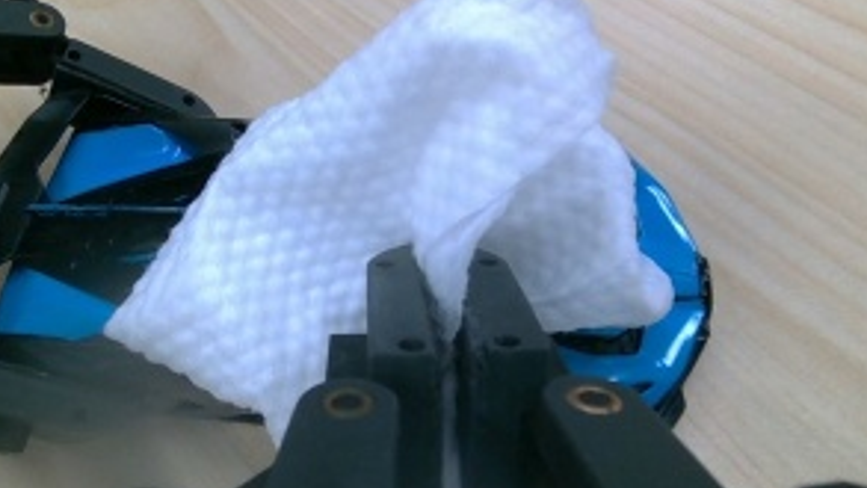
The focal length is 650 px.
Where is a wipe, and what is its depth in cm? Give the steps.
Location: (448, 152)
Endpoints: (158, 255), (599, 119)
Apparent size = √((599 - 158)² + (255 - 119)²) = 461 px
Real size ≈ 6.9 cm
Depth = focal length × real size / apparent size = 650 × 6.9 / 461 = 9.7 cm
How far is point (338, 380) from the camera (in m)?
0.072
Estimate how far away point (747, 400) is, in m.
0.123
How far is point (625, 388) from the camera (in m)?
0.071
